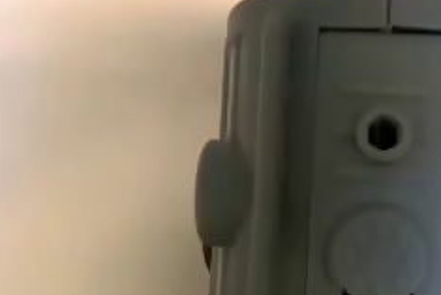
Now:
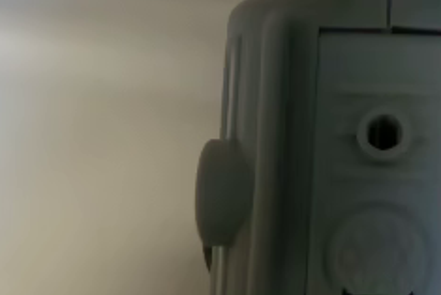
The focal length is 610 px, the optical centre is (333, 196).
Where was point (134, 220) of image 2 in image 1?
[114, 82]
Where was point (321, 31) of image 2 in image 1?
moved
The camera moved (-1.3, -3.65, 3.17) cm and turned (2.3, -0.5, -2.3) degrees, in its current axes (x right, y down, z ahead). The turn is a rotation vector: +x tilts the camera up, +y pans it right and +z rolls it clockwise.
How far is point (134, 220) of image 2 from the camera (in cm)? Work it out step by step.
Same point in image 1: (114, 82)
Lens distortion: small
Corrected for the turn = (114, 82) rotated by (-2.3, 0.5, 2.3) degrees = (126, 99)
Shift in y = 99 - 220 = -121 px
Pixels from centre = 99 - 196 = -97 px
Depth = (focal length * move down - pixels from centre * move ahead) / shift = (610 * (-3.65) - (-97) * 3.17) / (-121) = (-2226.5 - (-307.49)) / (-121) = -1919.01 / (-121) = 15.9 cm
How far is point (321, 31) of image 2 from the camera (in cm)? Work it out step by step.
Same point in image 1: it moved, so can't triangulate
Estimated depth: about 7.8 cm
